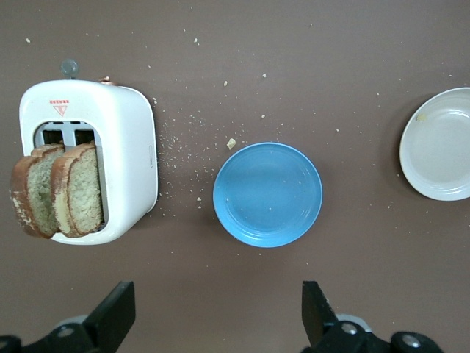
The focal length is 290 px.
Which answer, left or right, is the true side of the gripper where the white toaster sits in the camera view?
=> Left
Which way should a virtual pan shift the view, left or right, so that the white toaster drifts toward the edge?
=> Right
